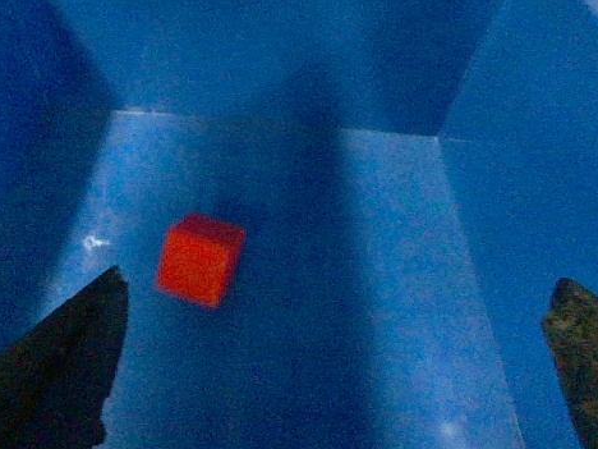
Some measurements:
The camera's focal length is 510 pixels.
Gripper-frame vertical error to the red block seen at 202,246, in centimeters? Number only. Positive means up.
-9.7
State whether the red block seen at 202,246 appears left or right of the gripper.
left
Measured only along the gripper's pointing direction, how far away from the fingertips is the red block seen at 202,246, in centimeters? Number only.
13.6
